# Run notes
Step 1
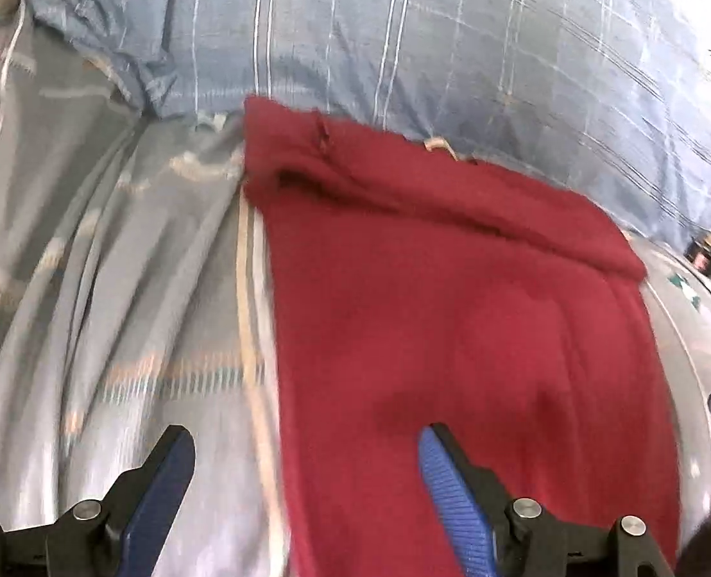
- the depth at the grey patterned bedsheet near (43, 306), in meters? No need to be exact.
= 0.17
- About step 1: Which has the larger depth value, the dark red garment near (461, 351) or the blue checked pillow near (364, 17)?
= blue checked pillow
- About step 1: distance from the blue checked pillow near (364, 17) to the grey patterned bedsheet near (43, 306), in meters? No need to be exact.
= 0.44
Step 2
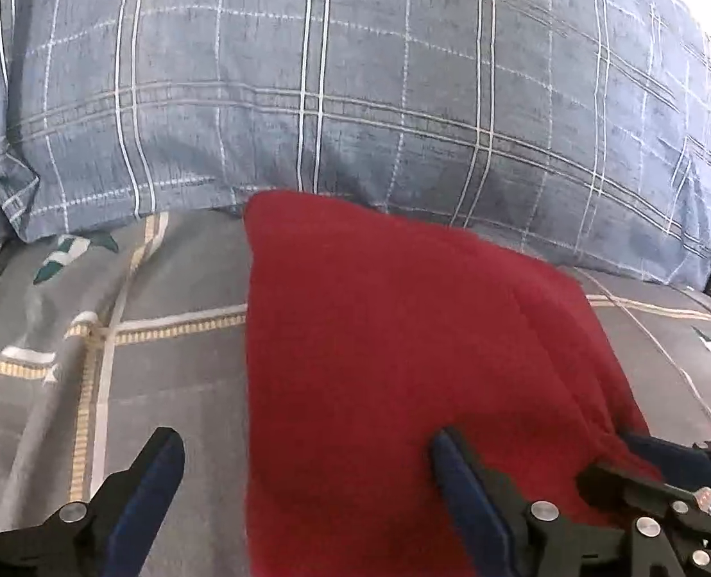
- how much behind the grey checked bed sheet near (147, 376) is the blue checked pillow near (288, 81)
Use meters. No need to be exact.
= 0.11
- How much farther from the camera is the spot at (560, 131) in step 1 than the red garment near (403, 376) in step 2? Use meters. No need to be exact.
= 0.35
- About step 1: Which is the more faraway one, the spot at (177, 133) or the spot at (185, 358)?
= spot at (177, 133)
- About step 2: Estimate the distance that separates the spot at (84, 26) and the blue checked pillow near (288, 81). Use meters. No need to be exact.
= 0.19
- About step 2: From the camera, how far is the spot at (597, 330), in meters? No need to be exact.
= 0.19
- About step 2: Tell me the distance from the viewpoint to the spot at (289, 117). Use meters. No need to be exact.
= 0.29
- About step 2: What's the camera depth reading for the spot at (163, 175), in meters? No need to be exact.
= 0.29
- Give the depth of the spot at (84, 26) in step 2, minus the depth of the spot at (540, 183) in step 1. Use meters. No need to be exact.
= -0.20
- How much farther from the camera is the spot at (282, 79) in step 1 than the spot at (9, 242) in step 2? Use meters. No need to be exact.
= 0.17
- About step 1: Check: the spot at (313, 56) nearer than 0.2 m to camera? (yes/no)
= No.
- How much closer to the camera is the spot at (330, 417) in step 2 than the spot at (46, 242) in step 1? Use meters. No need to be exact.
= 0.08
